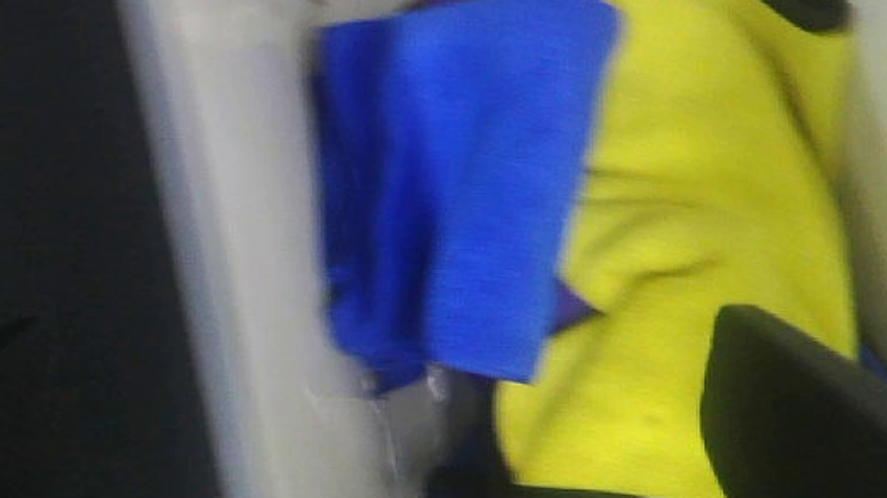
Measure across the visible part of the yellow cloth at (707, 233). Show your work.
Actual span ≈ 22.1 cm
Edge pixels: (647, 497), (760, 2)
Span in pixels = √((760 - 647)² + (497 - 2)²) = 508 px
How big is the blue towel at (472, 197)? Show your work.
Actual span ≈ 14.5 cm
Edge pixels: (463, 2), (482, 373)
Span in pixels = √((482 - 463)² + (373 - 2)²) = 371 px
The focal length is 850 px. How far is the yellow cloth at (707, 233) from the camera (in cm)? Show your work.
Distance = focal length · actual span / span in pixels = 850 · 22.1 / 508 = 37.0 cm
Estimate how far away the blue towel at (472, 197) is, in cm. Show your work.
Distance = focal length · actual span / span in pixels = 850 · 14.5 / 371 = 33.2 cm
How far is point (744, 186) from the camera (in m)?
0.373
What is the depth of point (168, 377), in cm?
41.1
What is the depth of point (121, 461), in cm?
40.8
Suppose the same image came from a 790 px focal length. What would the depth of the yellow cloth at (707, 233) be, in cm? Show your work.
Distance = focal length · actual span / span in pixels = 790 · 22.1 / 508 = 34.4 cm
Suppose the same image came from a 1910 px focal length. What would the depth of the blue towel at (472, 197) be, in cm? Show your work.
Distance = focal length · actual span / span in pixels = 1910 · 14.5 / 371 = 74.6 cm
